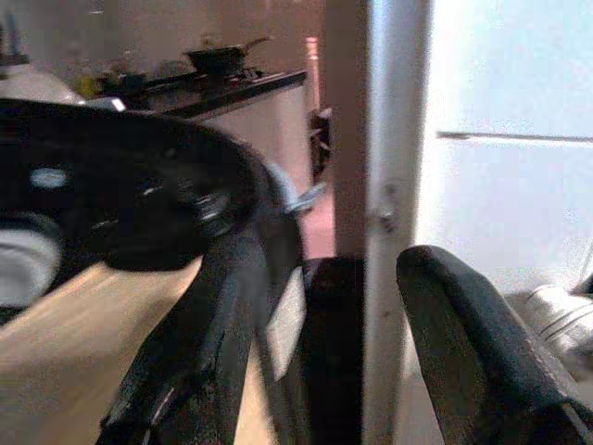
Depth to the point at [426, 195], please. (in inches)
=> That's 13.3 in.
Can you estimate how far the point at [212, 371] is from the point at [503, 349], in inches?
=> approx 1.9 in
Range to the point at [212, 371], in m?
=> The point at [212, 371] sits about 0.061 m away.
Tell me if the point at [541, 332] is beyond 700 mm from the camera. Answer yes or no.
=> No
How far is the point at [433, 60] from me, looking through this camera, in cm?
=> The camera is 27.8 cm from the point at [433, 60].
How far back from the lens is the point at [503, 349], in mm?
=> The point at [503, 349] sits about 61 mm away.
